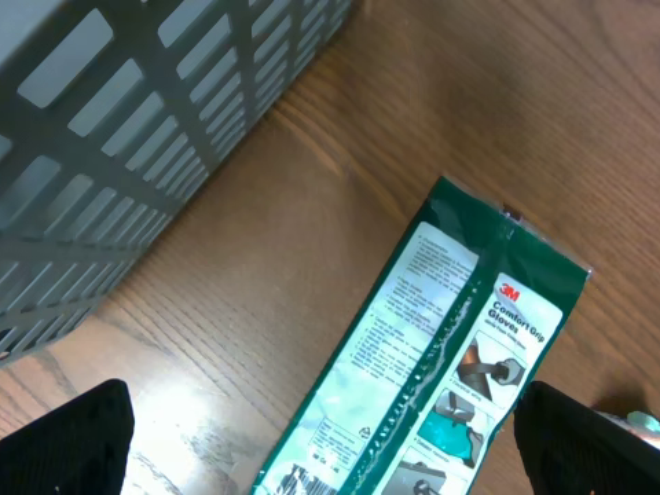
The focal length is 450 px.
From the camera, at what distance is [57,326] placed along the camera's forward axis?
0.251 m

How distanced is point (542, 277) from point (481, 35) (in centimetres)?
20.0

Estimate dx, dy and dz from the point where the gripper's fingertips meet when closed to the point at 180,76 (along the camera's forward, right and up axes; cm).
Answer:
(5.6, -4.8, 9.2)

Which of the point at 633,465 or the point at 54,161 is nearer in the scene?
the point at 633,465

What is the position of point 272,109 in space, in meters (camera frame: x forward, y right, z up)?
(0.344, -0.044, 0.107)

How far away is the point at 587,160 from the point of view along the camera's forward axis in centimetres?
36.0

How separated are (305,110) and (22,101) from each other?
0.868 feet

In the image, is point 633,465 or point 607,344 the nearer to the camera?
point 633,465

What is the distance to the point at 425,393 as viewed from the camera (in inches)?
12.49

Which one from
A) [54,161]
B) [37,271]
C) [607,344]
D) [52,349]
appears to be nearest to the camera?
[54,161]

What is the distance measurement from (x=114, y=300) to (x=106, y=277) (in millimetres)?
76

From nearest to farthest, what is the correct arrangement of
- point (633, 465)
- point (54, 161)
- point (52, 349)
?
1. point (633, 465)
2. point (54, 161)
3. point (52, 349)

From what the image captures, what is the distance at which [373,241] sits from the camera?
0.340m

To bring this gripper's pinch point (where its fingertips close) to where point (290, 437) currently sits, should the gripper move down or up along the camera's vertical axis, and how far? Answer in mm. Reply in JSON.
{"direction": "down", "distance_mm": 100}

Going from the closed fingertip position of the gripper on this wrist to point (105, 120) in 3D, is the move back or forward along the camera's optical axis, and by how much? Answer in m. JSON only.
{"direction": "forward", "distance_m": 0.035}

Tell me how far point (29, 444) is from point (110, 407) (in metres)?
0.021

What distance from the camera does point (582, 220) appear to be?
0.354 metres

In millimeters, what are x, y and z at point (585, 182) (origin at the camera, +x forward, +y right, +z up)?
(358, 203, 52)

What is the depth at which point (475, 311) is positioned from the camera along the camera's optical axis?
12.90 inches

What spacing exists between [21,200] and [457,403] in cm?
29.1

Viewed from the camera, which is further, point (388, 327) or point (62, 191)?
point (388, 327)

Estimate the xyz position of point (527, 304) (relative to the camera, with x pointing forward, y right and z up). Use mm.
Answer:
(335, 147, -43)

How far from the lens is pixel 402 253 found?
0.336 m

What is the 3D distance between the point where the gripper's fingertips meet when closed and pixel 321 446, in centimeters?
24.0

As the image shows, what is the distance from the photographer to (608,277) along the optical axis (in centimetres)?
35.2

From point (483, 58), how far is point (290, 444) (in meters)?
0.332

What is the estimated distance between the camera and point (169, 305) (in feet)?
1.064
